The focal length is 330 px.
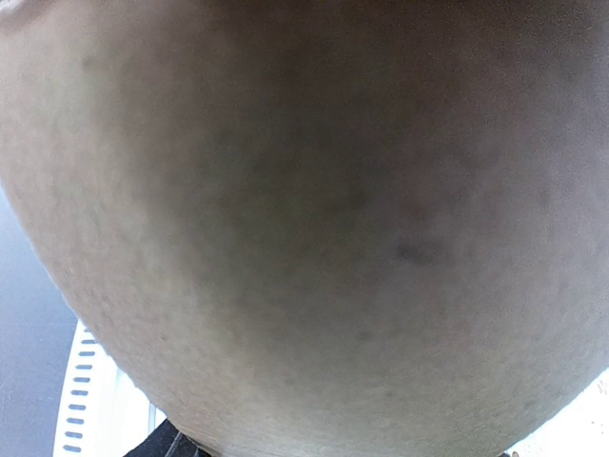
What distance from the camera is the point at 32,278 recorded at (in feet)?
0.848

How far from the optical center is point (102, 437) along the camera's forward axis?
0.157 metres

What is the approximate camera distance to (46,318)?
22.5cm

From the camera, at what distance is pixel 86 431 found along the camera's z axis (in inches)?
6.25

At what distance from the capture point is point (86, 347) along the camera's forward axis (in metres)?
0.208

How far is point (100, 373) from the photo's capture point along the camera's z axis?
0.192 metres

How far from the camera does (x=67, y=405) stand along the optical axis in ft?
0.561

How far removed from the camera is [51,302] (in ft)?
0.780
